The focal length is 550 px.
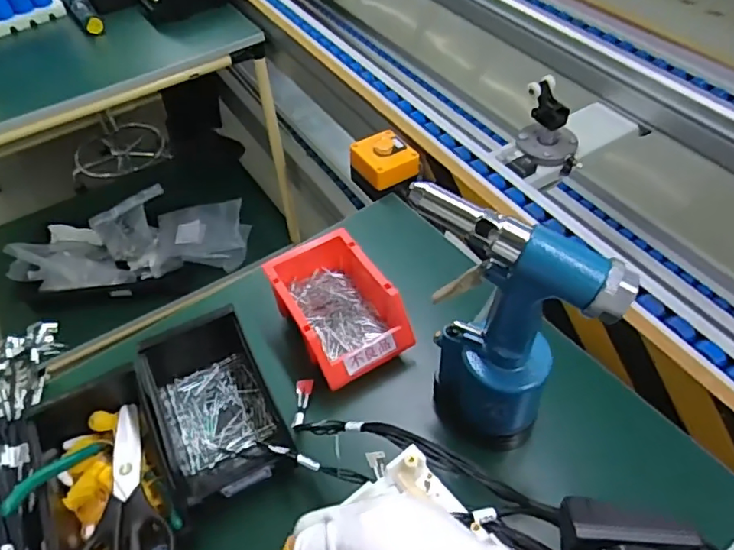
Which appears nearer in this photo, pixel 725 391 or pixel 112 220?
pixel 725 391

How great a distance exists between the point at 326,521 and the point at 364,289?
371mm

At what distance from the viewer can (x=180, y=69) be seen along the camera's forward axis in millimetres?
1144

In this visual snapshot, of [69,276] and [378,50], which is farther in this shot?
[378,50]

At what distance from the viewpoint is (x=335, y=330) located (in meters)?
0.61

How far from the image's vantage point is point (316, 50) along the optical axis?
106.3cm

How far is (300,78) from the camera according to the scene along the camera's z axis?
3.908 ft

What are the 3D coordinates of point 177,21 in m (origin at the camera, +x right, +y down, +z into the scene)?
(-0.432, -0.576, 1.259)

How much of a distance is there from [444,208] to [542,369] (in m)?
0.19

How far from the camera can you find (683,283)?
1.20 m

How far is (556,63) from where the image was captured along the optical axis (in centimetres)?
128.1

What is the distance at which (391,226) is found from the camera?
756 mm

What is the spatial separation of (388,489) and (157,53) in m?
1.19

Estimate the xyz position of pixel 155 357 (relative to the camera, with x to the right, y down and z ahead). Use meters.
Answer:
(-0.236, 0.093, 0.619)

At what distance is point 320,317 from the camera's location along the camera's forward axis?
62.0 cm

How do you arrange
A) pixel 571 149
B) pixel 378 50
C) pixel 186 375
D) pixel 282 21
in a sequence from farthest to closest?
pixel 378 50, pixel 282 21, pixel 571 149, pixel 186 375

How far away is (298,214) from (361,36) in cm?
88.3

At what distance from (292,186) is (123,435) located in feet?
3.51

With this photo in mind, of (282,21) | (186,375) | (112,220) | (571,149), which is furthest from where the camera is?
(112,220)

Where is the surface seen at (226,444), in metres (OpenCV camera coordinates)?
(-0.143, 0.172, 0.562)

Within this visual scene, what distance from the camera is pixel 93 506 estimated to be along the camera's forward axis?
0.52m

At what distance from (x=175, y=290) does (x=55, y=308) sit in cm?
32.4

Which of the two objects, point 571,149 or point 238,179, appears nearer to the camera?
point 571,149
